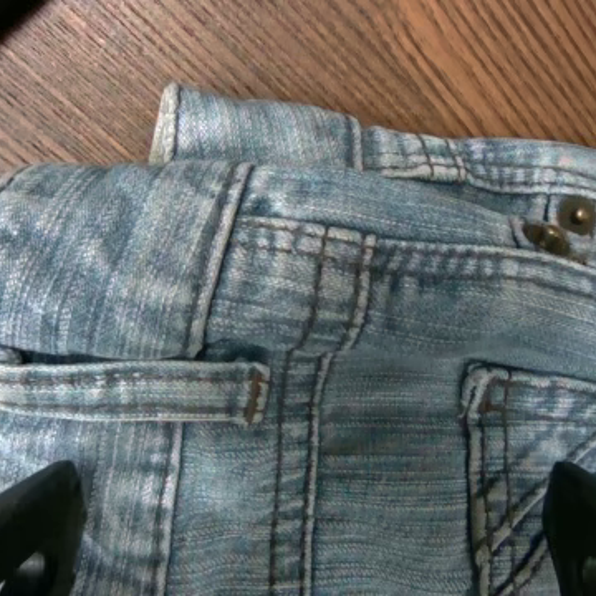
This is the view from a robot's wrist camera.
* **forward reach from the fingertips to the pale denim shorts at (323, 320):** 0.8 inches
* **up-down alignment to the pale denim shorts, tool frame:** up 0.9 inches
